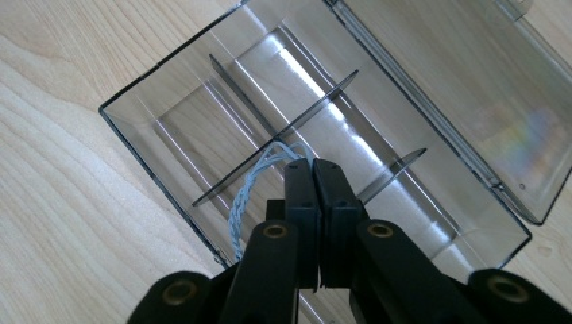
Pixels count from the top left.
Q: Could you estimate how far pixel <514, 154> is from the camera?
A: 7.6 in
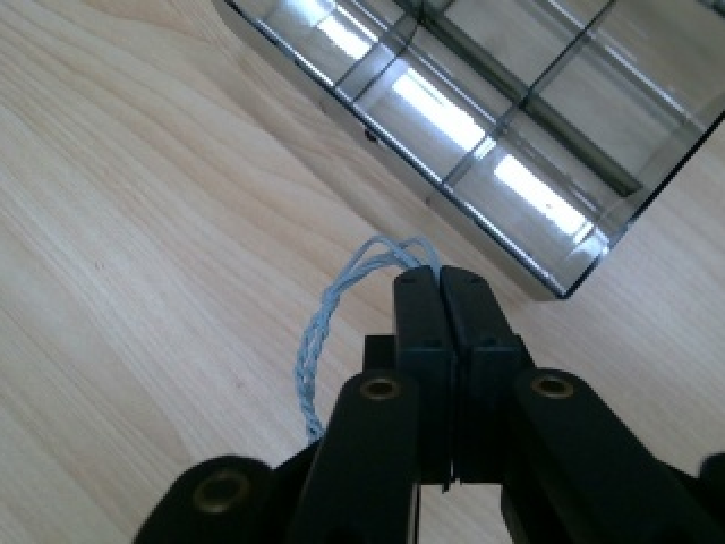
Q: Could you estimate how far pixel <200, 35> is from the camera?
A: 9.1 in
